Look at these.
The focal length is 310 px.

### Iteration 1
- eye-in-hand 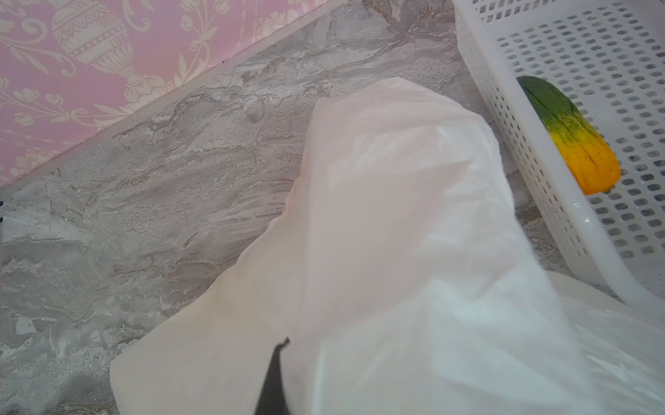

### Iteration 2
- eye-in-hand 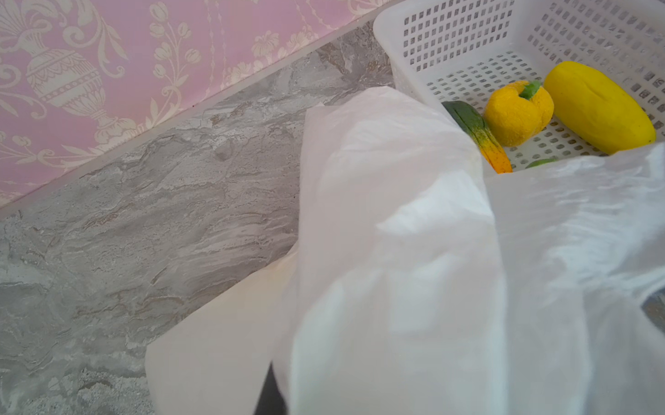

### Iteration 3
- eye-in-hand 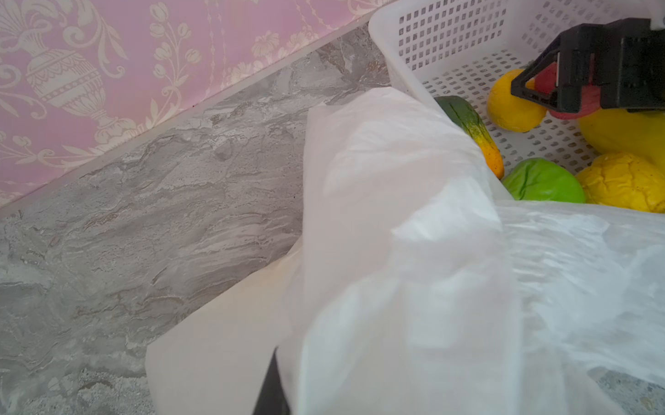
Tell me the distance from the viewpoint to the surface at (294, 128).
446 mm.
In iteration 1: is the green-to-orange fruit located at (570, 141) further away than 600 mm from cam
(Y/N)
N.
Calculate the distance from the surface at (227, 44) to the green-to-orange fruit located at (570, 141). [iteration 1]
439 mm.
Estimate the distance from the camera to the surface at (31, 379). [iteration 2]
320 mm.
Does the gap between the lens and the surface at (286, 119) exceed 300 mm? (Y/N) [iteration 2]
Y.
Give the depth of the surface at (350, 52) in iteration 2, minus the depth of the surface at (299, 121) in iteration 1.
108 mm.
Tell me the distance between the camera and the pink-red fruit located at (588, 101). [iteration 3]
303 mm.
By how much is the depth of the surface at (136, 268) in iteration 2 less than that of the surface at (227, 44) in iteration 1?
79 mm.
